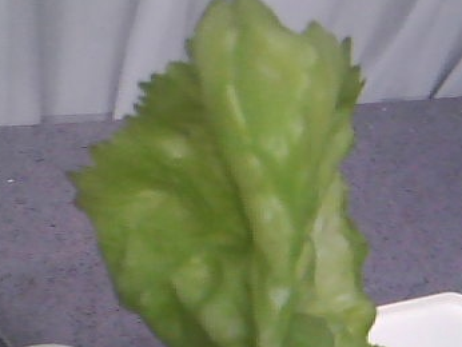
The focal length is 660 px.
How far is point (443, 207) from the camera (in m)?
0.712
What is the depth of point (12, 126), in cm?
59.7
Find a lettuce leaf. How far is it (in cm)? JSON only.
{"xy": [214, 196], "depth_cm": 10.7}
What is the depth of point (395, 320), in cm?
59.1
